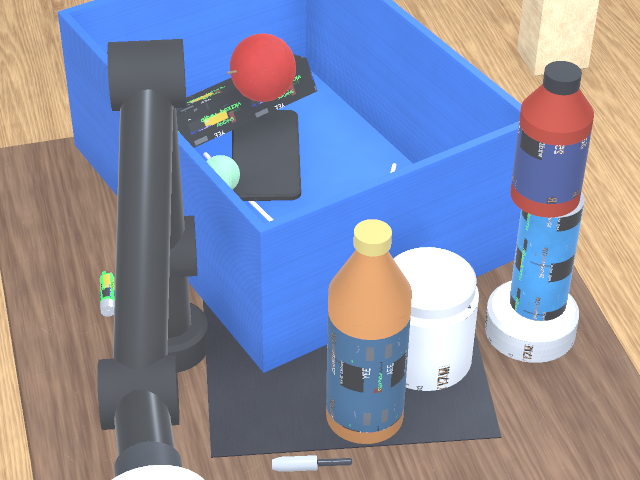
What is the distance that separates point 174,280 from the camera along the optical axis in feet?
4.141

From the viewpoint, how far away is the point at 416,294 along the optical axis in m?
1.249

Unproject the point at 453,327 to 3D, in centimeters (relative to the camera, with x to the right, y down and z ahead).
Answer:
(11.6, 7.6, 125.2)

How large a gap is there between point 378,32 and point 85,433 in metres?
0.530

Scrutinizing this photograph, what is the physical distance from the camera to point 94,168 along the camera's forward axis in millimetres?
1542

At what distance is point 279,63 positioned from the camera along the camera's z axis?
1.476 metres

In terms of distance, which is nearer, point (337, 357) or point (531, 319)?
point (337, 357)

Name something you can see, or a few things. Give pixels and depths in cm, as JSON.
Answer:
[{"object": "battery", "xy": [107, 293], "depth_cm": 138.0}, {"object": "jar", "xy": [439, 317], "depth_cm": 124.4}]

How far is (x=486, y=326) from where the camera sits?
135.3cm

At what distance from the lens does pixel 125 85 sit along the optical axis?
1.089m

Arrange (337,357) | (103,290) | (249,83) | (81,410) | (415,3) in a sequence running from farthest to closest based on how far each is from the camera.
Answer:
(415,3) → (249,83) → (103,290) → (81,410) → (337,357)

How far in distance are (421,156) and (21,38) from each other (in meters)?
1.864

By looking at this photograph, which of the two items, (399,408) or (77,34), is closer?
(399,408)

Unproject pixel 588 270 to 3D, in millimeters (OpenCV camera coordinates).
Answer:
(490, 56, 2641)

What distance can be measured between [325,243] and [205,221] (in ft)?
0.394

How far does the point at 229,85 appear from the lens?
1.551m

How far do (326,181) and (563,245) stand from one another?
0.341 meters

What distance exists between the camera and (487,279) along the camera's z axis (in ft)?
4.661
